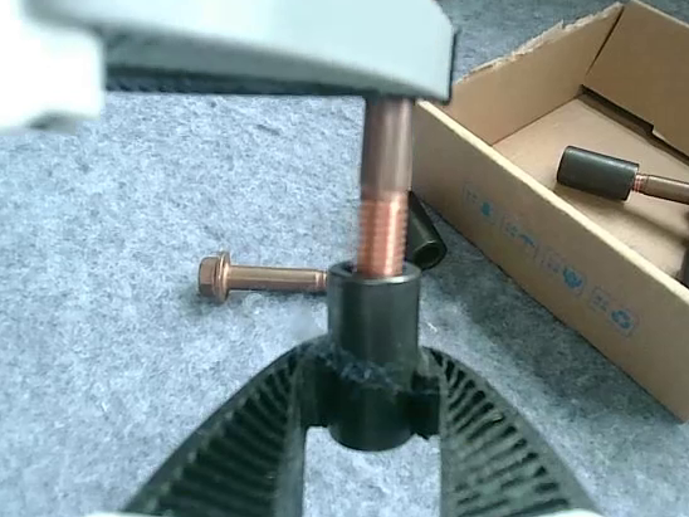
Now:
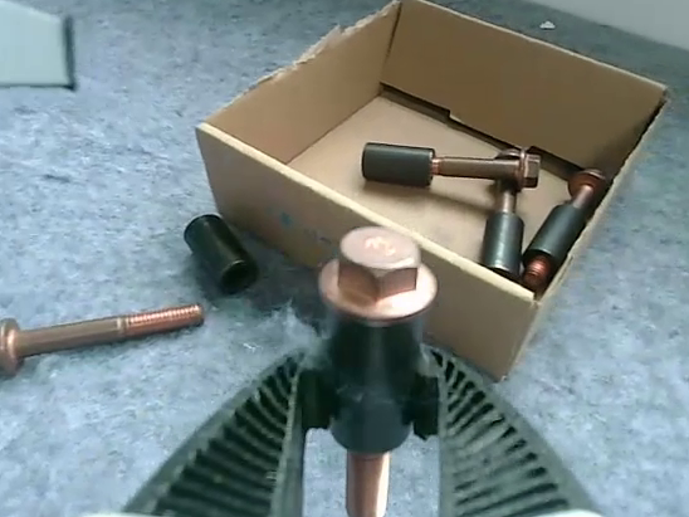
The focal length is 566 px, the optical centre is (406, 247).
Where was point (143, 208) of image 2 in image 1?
[342, 171]
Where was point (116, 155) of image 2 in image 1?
[320, 116]
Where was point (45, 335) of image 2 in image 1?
[252, 273]
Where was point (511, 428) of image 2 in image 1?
on the gripper
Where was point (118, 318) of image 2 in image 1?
[316, 272]
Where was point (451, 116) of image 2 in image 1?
[654, 132]
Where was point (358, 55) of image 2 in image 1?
[572, 55]
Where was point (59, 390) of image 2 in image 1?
[259, 327]
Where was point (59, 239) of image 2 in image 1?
[266, 187]
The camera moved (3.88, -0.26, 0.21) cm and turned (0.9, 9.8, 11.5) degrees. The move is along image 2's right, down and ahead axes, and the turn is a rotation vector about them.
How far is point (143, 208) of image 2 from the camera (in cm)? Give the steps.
Match in image 1: (342, 171)
Lens distortion: small
Corrected for the turn = (342, 171) rotated by (-0.9, -9.8, -11.5) degrees = (228, 202)
Shift in x = 228 - 143 = 85 px
Pixels from centre = 228 - 406 = -178 px
Depth = (focal length · move right - pixels from centre · move ahead) / shift = (566 · 3.88 - (-178) · 0.21) / 85 = (2196.08 - (-37.38)) / 85 = 2233.46 / 85 = 26.3 cm
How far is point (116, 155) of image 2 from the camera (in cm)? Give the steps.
Match in image 1: (320, 116)
Lens distortion: small
Corrected for the turn = (320, 116) rotated by (-0.9, -9.8, -11.5) degrees = (193, 150)
Shift in x = 193 - 116 = 77 px
Pixels from centre = 193 - 406 = -213 px
Depth = (focal length · move right - pixels from centre · move ahead) / shift = (566 · 3.88 - (-213) · 0.21) / 77 = (2196.08 - (-44.73)) / 77 = 2240.81 / 77 = 29.1 cm
